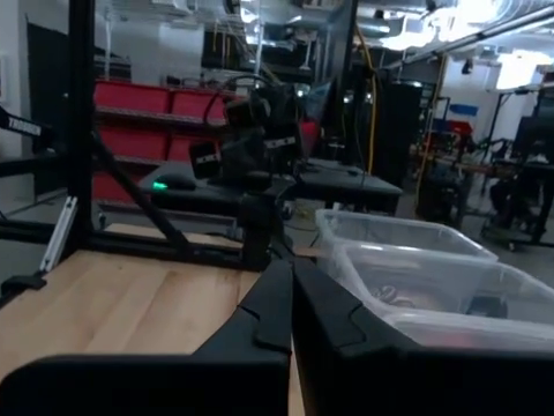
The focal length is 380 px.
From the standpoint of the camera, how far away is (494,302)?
0.546 metres

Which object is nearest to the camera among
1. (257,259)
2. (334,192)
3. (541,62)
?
(257,259)

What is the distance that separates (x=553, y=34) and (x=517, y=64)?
0.487 metres

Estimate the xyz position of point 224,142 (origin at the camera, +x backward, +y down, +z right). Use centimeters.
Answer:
(-58.6, -10.2, -8.4)

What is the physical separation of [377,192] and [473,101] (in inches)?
211.20

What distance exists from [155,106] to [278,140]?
2271mm

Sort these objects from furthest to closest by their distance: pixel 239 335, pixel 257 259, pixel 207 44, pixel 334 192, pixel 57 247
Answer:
pixel 207 44 > pixel 334 192 > pixel 257 259 > pixel 57 247 > pixel 239 335

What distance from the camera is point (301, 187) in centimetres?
107.7

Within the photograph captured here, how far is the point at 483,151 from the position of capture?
16.482 feet

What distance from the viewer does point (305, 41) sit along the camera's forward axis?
4.887m

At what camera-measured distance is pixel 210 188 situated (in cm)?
110.9

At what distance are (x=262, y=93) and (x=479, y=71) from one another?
5.901m

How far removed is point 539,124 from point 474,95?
1.329 m

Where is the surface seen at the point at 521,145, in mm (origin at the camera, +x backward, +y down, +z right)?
(-4517, -718, 2774)

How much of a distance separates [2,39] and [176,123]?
301.9 cm

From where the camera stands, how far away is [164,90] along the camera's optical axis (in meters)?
2.592

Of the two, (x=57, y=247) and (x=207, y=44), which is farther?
(x=207, y=44)

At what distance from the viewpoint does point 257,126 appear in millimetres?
610

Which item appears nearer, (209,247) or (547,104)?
(209,247)

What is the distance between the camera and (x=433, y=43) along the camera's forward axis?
5372 millimetres

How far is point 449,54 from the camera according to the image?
5.515 meters

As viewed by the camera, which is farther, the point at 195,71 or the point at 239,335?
the point at 195,71

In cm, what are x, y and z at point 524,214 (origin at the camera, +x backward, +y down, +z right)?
(-433.8, 7.1, 270.3)
